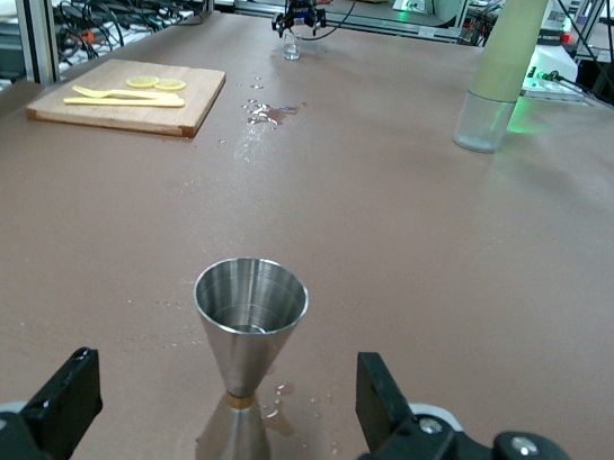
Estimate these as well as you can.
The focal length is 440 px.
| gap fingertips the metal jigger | 0.037 m |
